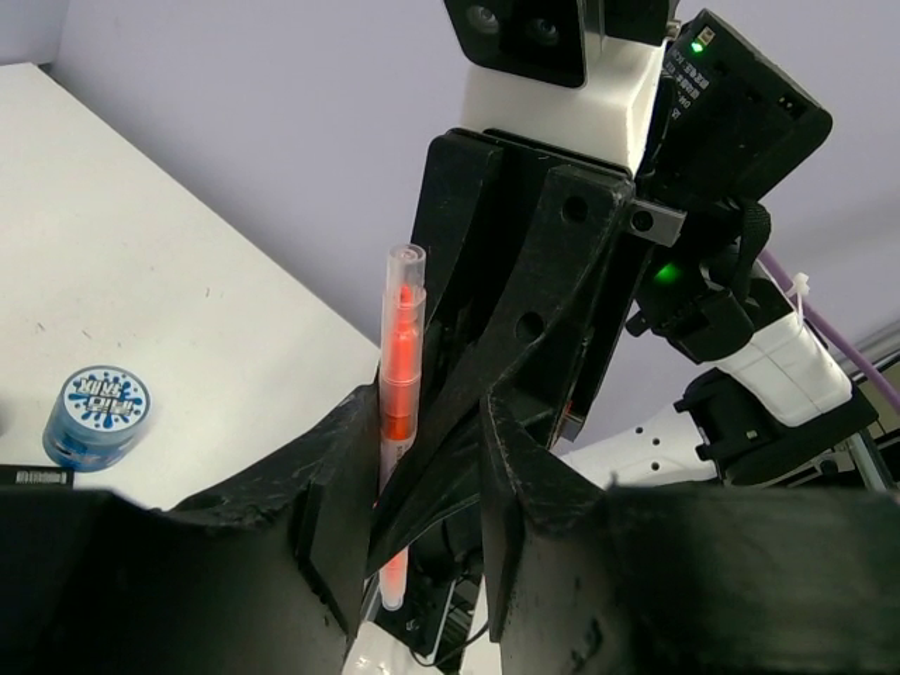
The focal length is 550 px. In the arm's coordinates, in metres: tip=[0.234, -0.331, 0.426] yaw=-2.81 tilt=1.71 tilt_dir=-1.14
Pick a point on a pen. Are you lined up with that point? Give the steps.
Pen: pixel (404, 288)
Going straight down, the gripper lands at: (427, 404)
Error right in the picture: about -0.027 m
Error up in the picture: about -0.001 m
Picture right, in the arm's axes = (cos(yaw), sin(yaw)) = (cos(-2.81), sin(-2.81)) = (-0.946, -0.326)
Picture up, in the arm's axes = (-sin(yaw), cos(yaw)) = (0.326, -0.946)
Move = error right * picture right + error up * picture up = -0.027 * (-0.946, -0.326) + (-0.001) * (0.326, -0.946) = (0.025, 0.010) m
Target = tip + move = (0.234, -0.331) + (0.025, 0.010) = (0.259, -0.321) m
Length of the move = sqrt(0.025^2 + 0.010^2) = 0.027 m
Lined up (within 0.02 m)? 0.027 >= 0.02, so no
